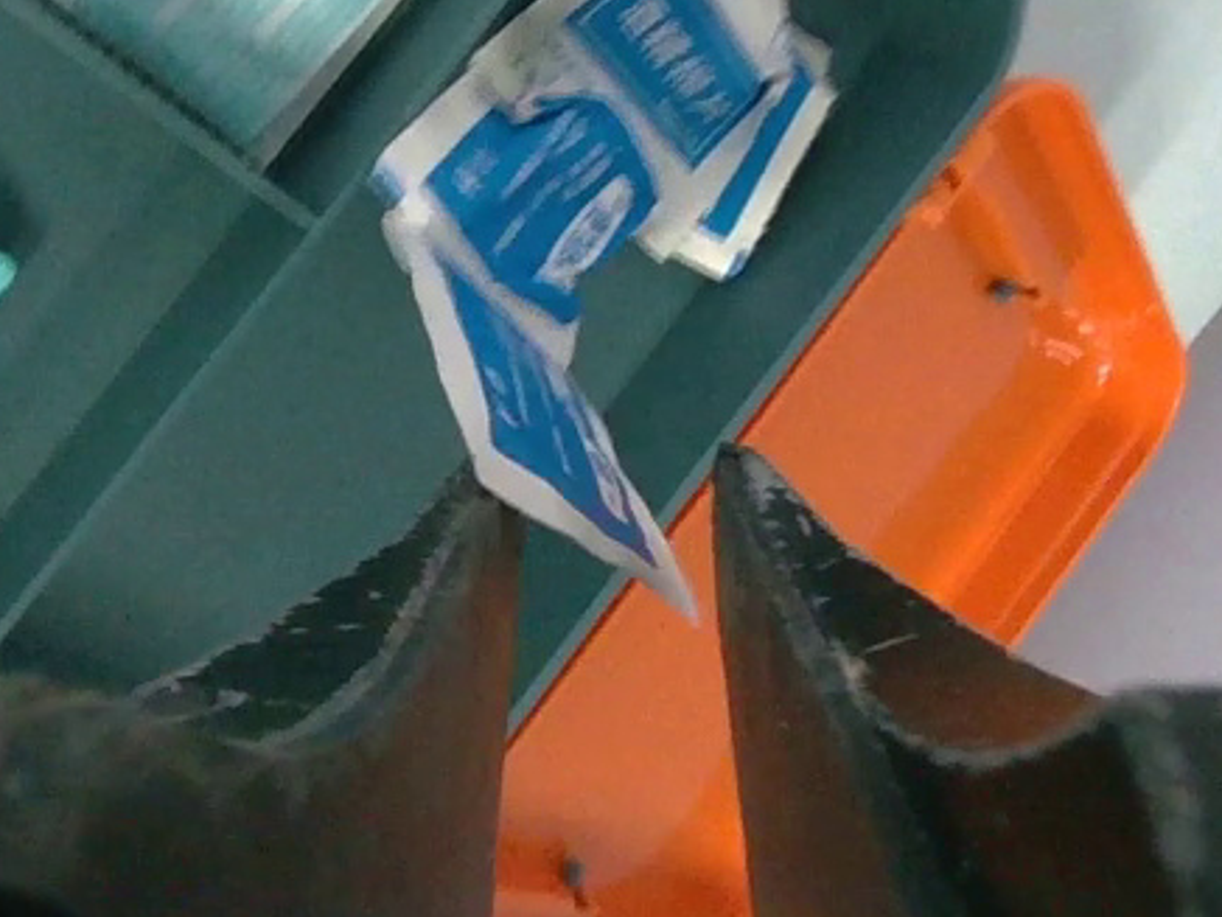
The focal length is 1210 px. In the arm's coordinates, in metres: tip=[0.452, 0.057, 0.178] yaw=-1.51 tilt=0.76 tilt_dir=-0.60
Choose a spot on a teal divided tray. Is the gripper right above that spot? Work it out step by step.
Teal divided tray: at (183, 438)
Spot straight below the gripper: (603, 456)
Offset right in the image ≈ -0.042 m
Offset up in the image ≈ -0.007 m
Image right, in the arm's axes = (cos(yaw), sin(yaw)) = (cos(-1.51), sin(-1.51)) = (0.061, -0.998)
Image up, in the arm's axes = (-sin(yaw), cos(yaw)) = (0.998, 0.061)
Move = offset right * image right + offset up * image up = -0.042 * (0.061, -0.998) + (-0.007) * (0.998, 0.061) = (-0.010, 0.041) m
New position = tip + move = (0.452, 0.057) + (-0.010, 0.041) = (0.442, 0.098) m
Distance to move = sqrt((-0.010)^2 + 0.041^2) = 0.042 m
Lined up (within 0.02 m)? 0.042 >= 0.02, so no
